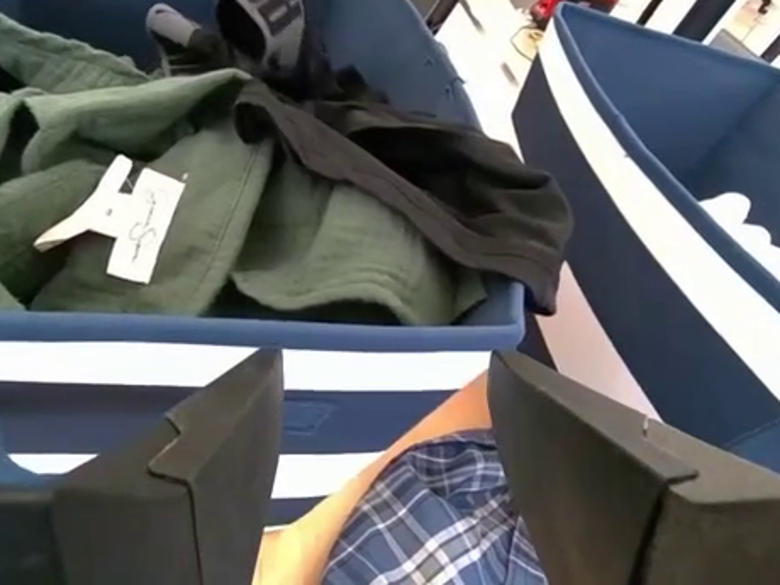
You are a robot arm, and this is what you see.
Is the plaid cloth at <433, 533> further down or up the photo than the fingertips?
down
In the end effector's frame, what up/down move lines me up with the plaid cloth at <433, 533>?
down by 20.8cm
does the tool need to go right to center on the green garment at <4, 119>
no
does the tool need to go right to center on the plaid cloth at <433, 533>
yes
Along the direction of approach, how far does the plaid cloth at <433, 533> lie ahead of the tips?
about 16.3cm
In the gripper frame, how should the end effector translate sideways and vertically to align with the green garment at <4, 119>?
left by 14.5cm / up by 3.8cm
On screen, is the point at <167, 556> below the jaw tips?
yes
